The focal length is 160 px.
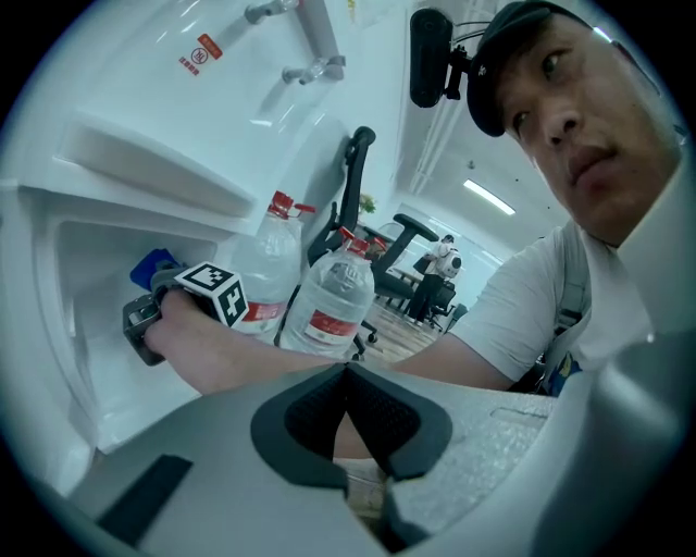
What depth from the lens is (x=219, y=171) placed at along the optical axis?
134mm

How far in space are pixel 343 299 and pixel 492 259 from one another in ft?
11.992

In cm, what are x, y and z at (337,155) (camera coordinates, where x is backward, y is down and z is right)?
(-73.8, -65.2, -5.5)

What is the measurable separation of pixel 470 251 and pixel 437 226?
2.919ft

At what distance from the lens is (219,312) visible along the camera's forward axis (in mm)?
166

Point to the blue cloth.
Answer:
(151, 268)

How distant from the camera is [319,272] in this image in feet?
1.642

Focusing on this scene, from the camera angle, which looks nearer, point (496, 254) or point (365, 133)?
point (365, 133)

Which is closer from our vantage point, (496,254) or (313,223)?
(313,223)

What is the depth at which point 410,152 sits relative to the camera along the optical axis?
6.016ft

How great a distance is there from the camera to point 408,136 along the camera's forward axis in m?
1.604

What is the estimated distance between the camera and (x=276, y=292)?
15.75 inches

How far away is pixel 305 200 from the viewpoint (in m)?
0.711

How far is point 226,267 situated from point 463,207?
3247 millimetres

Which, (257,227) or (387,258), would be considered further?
(387,258)

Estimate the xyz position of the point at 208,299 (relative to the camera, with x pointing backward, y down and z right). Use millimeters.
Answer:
(-155, 23, -161)

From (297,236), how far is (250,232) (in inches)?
6.88

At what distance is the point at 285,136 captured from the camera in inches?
7.77
